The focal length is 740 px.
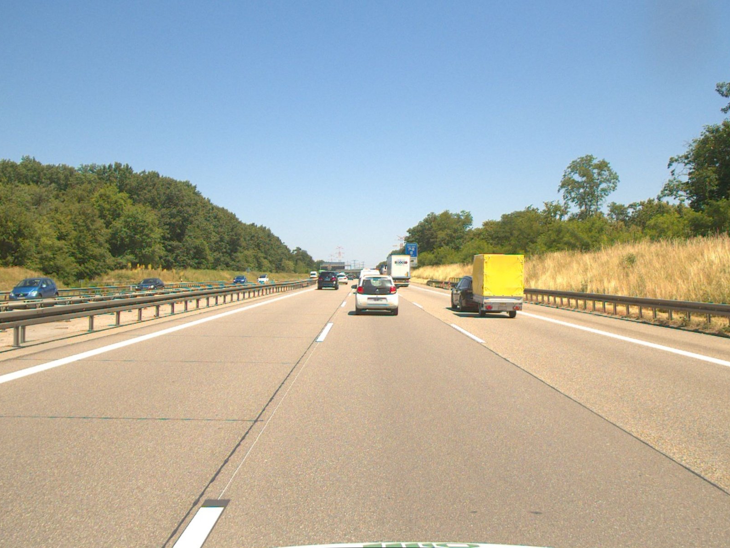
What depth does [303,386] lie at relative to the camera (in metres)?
10.2

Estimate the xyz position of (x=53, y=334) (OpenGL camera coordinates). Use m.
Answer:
(-7.77, -1.42, -18.57)

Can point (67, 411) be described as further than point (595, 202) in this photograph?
No

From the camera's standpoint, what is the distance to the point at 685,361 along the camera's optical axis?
13.6 metres

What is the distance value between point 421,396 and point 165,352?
652 centimetres

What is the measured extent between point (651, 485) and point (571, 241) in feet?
183

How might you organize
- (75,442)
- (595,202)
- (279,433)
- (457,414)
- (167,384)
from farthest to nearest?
1. (595,202)
2. (167,384)
3. (457,414)
4. (279,433)
5. (75,442)

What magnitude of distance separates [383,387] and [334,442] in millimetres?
3217

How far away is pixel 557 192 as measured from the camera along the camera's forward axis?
77.1 metres

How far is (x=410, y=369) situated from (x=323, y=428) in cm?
475

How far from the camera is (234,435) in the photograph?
7052 millimetres

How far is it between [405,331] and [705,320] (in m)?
9.56

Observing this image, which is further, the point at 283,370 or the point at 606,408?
the point at 283,370

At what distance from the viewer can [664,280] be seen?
30310 millimetres

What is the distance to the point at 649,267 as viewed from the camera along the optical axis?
113ft

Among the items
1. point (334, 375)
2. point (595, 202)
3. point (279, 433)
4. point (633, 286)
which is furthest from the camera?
point (595, 202)

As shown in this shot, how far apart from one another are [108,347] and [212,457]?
9613 mm

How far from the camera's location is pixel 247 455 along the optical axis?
634 centimetres

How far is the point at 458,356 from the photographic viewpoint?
14.1 meters

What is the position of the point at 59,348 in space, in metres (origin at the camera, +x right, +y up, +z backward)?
(-6.06, -1.41, -14.80)

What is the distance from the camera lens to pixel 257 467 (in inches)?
233

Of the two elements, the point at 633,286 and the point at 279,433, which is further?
the point at 633,286

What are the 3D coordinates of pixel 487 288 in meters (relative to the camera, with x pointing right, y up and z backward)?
(4.32, -0.49, -25.96)
